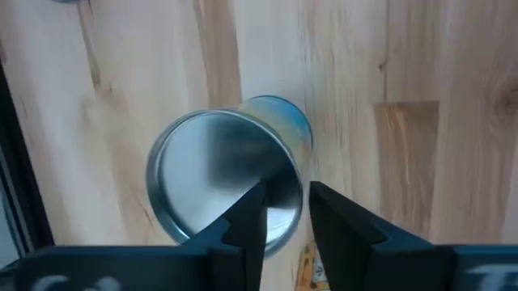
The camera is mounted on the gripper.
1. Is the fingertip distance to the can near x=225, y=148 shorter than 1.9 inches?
yes
